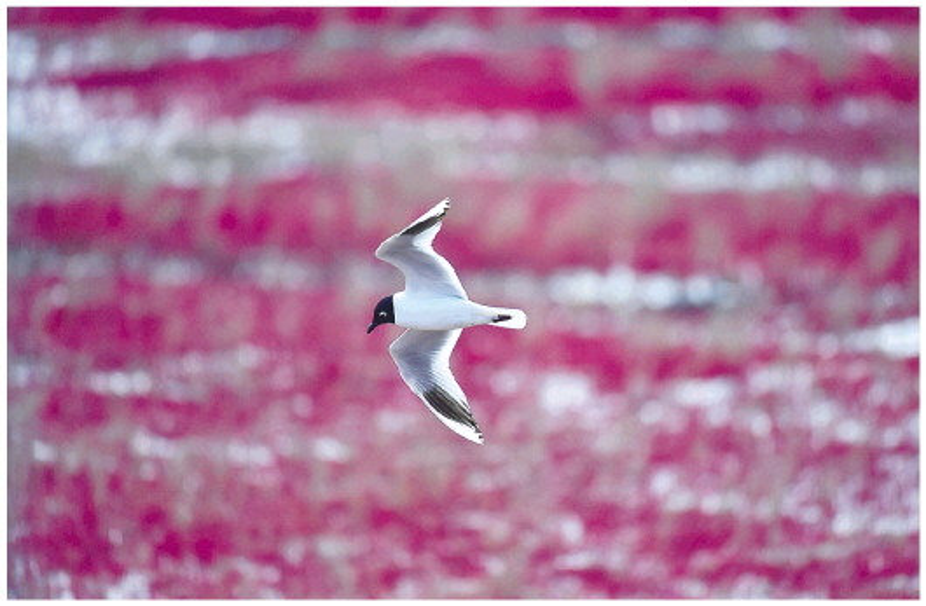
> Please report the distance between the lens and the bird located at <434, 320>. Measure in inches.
161.4 in.
